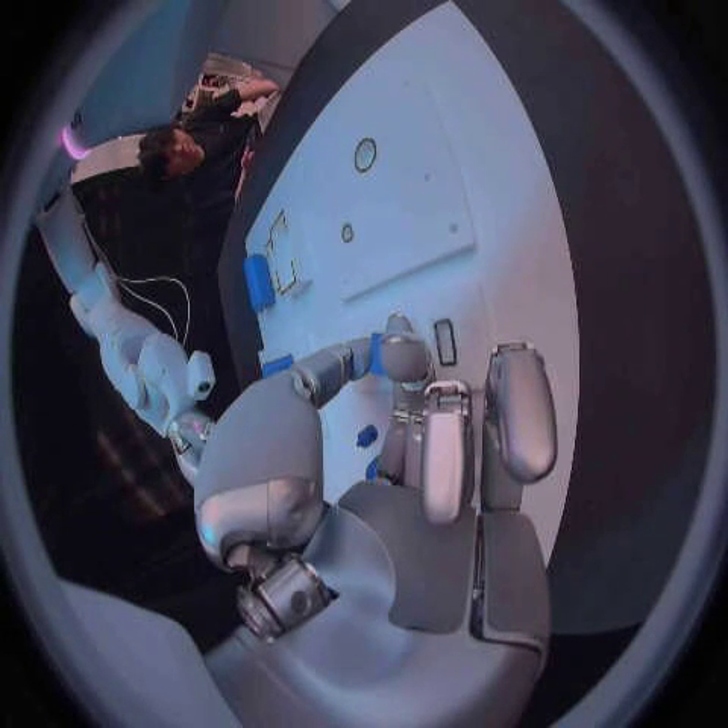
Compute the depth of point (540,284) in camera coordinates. 8.2 cm
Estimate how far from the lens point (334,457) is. 25.3 cm
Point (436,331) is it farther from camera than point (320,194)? No
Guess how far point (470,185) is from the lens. 9.3 cm
